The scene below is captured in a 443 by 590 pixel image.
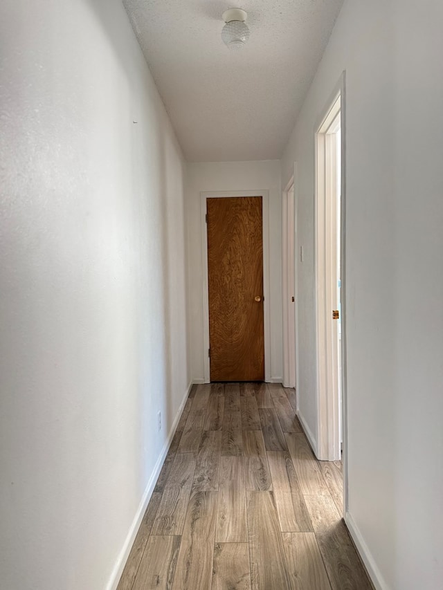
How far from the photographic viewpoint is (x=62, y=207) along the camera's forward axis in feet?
3.63

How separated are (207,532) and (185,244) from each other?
2833 millimetres

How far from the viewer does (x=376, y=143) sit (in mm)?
1413

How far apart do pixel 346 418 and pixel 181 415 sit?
1.82m

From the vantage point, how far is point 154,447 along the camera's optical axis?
232 cm

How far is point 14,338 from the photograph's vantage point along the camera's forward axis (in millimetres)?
857

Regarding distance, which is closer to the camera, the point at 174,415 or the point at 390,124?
the point at 390,124

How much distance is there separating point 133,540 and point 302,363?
1.79m

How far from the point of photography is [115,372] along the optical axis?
5.24ft

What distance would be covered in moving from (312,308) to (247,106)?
4.96 feet

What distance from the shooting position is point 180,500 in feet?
6.96

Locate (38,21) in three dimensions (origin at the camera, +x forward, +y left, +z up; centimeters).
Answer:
(98, 44, 66)

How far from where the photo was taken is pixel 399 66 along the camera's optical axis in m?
1.23

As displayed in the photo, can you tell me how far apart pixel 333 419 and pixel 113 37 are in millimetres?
2320

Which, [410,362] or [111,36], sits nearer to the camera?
[410,362]

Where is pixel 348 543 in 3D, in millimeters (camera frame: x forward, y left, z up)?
(1760, -552, -1080)

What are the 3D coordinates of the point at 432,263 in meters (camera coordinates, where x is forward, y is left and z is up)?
(1.03, -0.54, 0.08)

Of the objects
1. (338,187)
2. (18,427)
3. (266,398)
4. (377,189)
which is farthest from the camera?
(266,398)

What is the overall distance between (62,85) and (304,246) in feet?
6.97

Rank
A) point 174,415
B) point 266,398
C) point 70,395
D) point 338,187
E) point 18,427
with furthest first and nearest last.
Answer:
1. point 266,398
2. point 174,415
3. point 338,187
4. point 70,395
5. point 18,427

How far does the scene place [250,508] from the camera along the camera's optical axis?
2.04 meters

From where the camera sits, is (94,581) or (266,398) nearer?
(94,581)

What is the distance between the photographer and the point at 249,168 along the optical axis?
4.30 m
